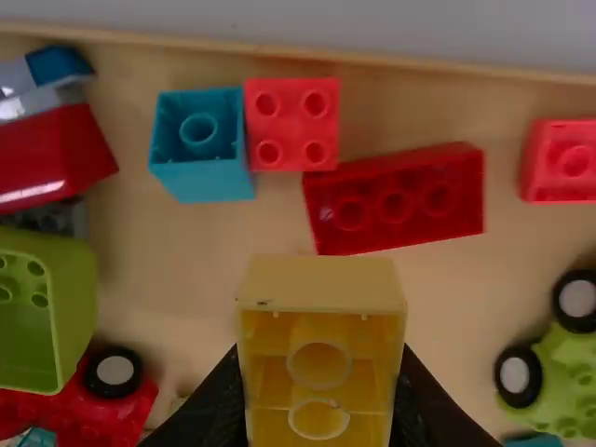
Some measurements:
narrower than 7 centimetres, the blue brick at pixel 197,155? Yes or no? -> Yes.
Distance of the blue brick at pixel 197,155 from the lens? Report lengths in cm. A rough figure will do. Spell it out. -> Thirteen centimetres.
